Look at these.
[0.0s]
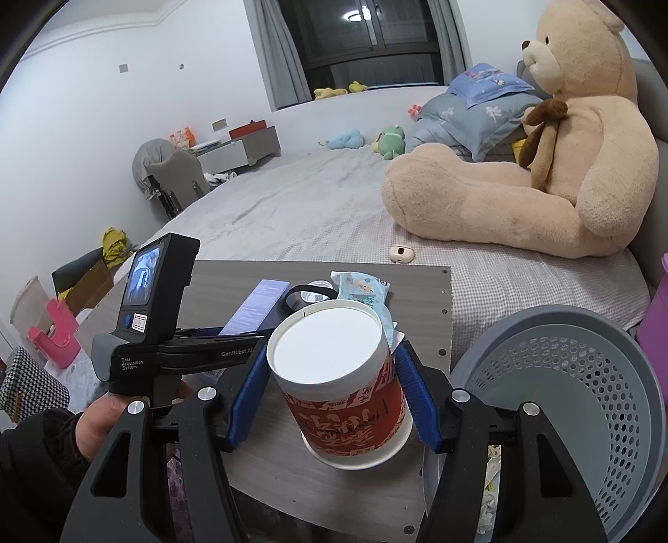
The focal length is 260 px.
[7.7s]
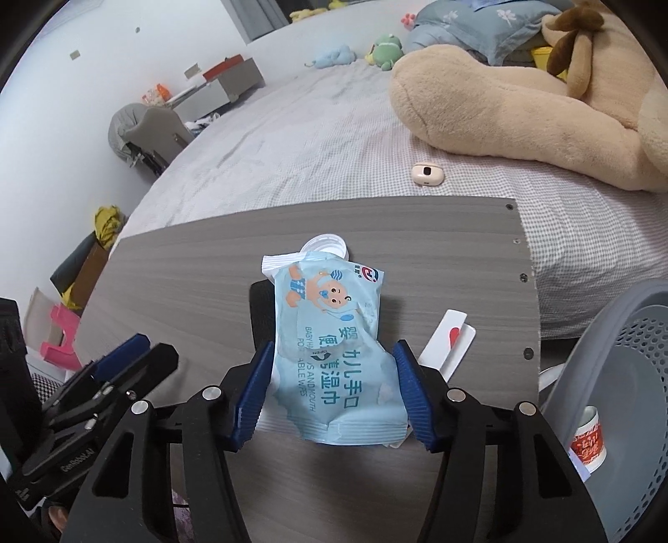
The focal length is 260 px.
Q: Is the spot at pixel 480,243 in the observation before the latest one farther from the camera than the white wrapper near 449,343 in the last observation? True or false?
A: True
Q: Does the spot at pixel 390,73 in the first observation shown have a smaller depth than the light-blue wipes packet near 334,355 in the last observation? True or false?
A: False
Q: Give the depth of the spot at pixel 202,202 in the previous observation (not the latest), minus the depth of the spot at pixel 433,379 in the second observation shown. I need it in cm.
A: 117.2 cm
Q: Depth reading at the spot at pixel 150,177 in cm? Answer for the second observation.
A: 149.6 cm
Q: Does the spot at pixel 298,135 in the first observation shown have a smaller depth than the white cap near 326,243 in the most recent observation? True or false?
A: False
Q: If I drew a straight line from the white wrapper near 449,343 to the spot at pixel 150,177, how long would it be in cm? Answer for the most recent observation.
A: 218.8 cm
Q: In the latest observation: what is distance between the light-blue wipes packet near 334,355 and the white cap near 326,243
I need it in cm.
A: 12.3 cm
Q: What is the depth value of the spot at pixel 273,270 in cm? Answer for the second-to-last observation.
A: 39.0 cm
